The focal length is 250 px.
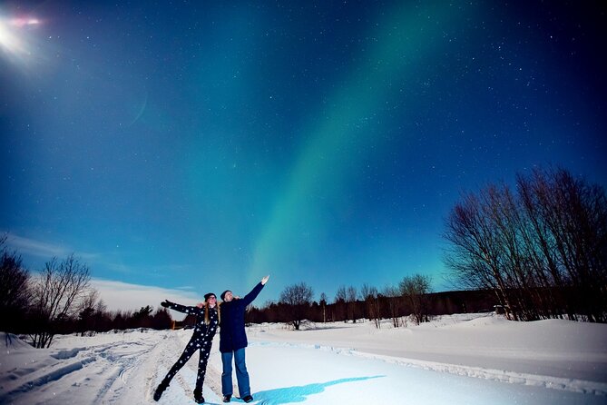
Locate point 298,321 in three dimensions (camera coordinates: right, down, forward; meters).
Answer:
(-0.87, 22.82, 47.06)

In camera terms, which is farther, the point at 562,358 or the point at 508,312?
the point at 508,312

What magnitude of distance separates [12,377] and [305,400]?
6.11m

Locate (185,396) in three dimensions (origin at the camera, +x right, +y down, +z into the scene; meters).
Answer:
(-2.10, 3.45, 4.38)

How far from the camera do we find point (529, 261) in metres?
15.1

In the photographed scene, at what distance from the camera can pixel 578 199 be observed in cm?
1308

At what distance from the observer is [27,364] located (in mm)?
6328

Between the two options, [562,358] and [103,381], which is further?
[562,358]

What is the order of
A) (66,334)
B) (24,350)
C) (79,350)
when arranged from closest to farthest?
(24,350) < (79,350) < (66,334)

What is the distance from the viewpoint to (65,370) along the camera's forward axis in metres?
6.60

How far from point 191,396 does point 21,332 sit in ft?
79.9

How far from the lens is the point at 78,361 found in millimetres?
7887

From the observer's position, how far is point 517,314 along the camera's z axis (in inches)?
627

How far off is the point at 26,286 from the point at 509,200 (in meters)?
37.2

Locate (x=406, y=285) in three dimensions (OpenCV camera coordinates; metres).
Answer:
(15.34, 12.42, 36.81)

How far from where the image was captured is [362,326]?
41719mm

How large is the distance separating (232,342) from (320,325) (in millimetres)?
54389

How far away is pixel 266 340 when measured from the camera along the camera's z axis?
19906 millimetres

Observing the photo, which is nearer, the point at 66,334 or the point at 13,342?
the point at 13,342

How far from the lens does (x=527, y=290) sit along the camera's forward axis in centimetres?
1525

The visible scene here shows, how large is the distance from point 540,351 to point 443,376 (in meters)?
6.13

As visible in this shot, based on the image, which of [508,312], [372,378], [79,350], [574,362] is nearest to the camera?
[372,378]

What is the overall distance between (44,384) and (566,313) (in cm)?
2117
